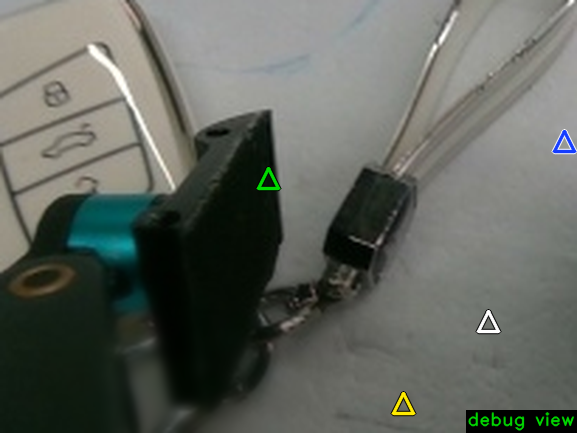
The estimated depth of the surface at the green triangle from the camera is 89 mm.
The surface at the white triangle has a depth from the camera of 99 mm.
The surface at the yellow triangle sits 96 mm from the camera.
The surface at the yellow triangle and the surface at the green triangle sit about 41 mm from each other.
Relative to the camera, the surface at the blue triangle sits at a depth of 110 mm.
